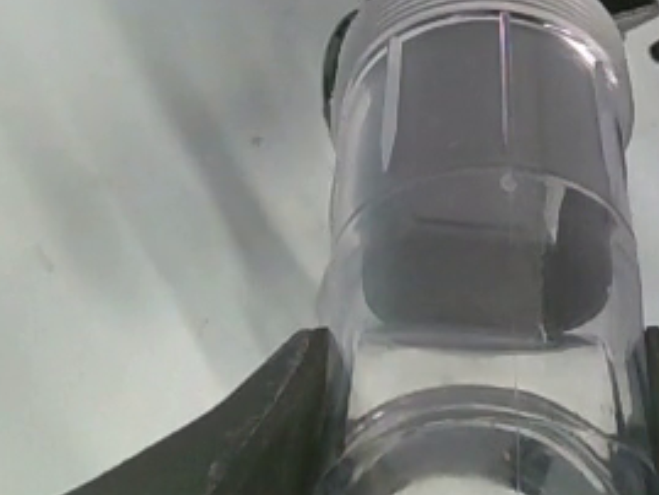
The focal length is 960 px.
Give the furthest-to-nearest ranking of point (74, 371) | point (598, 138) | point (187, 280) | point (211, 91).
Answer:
point (211, 91)
point (187, 280)
point (74, 371)
point (598, 138)

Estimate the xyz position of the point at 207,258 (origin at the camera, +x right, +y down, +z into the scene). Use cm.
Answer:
(-4.7, 0.5, 39.7)

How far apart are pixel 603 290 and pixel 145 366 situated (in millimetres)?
275

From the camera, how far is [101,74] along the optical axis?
1.315ft

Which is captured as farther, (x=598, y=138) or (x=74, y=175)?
(x=74, y=175)

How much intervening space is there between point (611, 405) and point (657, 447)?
14 mm

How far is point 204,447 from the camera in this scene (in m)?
0.10

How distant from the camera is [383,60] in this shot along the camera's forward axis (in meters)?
0.15

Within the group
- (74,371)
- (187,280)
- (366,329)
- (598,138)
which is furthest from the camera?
(187,280)

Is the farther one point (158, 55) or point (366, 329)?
point (158, 55)

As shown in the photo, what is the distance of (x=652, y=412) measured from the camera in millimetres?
120

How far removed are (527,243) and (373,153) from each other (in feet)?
0.09

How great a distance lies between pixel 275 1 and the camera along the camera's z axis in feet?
1.49

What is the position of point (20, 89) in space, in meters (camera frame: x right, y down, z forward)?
(-0.113, -0.059, 0.383)

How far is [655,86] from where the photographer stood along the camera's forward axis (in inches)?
22.74

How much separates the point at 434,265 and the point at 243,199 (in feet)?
0.98

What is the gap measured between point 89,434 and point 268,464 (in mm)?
271

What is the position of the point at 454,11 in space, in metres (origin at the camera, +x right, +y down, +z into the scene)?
(0.020, -0.036, 0.146)

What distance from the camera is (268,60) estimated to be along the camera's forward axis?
17.39 inches

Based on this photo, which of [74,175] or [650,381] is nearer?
[650,381]

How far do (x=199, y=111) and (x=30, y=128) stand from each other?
0.224ft

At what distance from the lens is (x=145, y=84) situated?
16.11 inches

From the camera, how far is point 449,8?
147 millimetres
